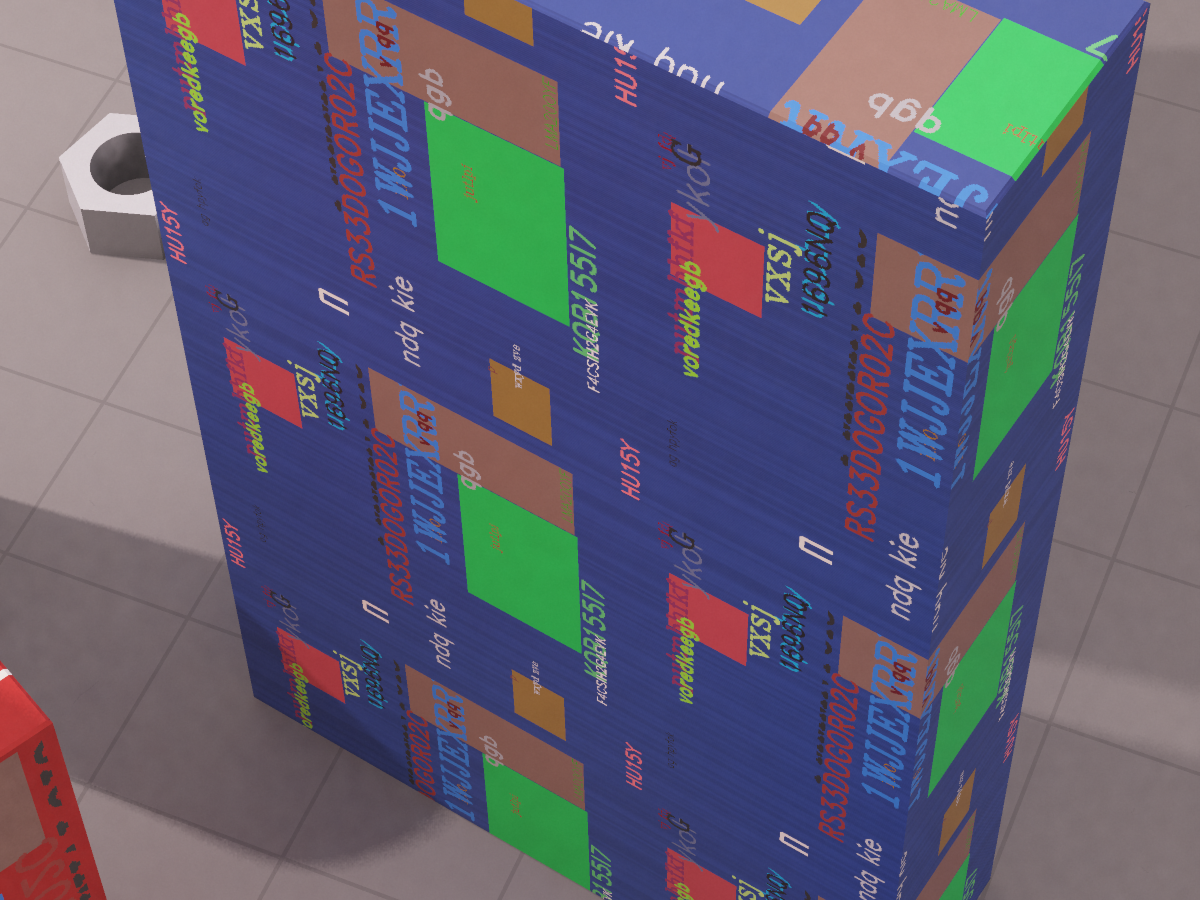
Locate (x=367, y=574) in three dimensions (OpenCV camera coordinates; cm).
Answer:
(-5.5, 3.0, 71.9)

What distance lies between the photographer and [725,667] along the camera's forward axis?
651 millimetres

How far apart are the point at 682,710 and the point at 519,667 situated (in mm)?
49

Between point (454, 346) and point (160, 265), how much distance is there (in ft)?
0.988

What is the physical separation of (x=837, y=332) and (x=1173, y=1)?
1.507 ft

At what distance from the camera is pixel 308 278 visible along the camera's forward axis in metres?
0.636

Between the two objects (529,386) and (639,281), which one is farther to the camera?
(529,386)

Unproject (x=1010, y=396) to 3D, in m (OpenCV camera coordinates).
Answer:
(0.076, -0.010, 0.563)

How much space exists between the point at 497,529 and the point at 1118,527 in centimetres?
24.1

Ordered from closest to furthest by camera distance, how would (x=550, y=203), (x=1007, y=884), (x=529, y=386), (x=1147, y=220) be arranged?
1. (x=550, y=203)
2. (x=529, y=386)
3. (x=1007, y=884)
4. (x=1147, y=220)

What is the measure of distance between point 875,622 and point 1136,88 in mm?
383

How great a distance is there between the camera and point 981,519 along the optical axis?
587 mm

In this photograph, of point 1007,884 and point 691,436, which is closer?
point 691,436

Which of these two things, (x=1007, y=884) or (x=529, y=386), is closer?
(x=529, y=386)

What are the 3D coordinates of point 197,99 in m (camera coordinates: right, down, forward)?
(-0.081, -0.071, 0.610)

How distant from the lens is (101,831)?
2.587 feet

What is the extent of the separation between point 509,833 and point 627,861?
4.2 cm

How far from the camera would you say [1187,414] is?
2.834 ft

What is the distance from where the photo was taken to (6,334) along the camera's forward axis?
2.913 feet

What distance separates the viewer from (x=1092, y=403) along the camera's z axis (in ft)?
2.844

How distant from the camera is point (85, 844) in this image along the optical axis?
63.2 centimetres

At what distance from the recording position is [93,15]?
0.965m

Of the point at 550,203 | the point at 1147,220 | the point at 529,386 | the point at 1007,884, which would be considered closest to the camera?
the point at 550,203
